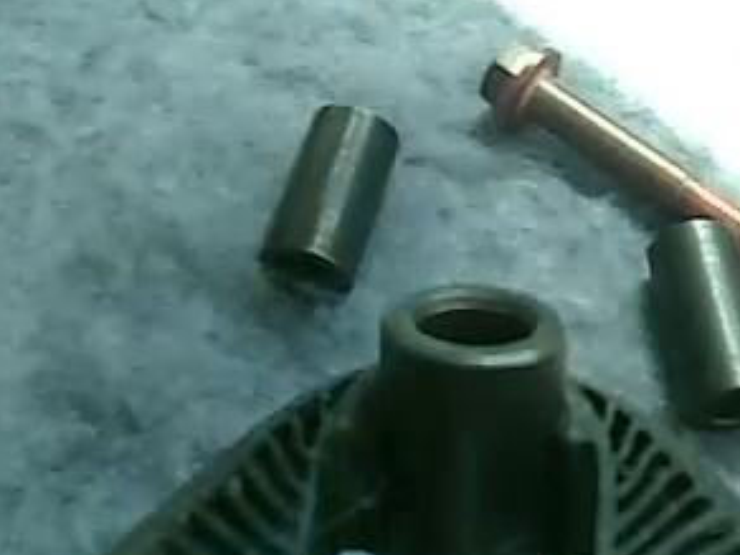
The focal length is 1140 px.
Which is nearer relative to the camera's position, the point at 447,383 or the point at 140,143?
the point at 447,383

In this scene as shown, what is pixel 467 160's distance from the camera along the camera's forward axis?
0.231m

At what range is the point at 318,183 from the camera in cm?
21.1

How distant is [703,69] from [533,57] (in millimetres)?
44

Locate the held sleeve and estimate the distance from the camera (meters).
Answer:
[467,465], 0.113 meters

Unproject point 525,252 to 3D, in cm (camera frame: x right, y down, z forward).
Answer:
(3.0, -0.5, 21.9)

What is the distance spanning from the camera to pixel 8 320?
0.704ft

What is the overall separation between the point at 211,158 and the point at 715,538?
0.511ft

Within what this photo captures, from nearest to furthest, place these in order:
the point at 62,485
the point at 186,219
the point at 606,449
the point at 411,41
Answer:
the point at 606,449, the point at 62,485, the point at 186,219, the point at 411,41

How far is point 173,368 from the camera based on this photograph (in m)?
0.209

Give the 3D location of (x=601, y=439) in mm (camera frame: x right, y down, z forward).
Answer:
(23, 16, 112)

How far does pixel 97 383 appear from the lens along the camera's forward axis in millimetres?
208

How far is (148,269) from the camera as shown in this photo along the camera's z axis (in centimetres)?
21.9

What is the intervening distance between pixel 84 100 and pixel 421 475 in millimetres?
150

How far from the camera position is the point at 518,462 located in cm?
11.4

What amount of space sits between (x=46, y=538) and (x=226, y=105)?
9.1 centimetres

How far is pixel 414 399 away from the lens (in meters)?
0.113

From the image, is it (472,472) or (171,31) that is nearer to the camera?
(472,472)
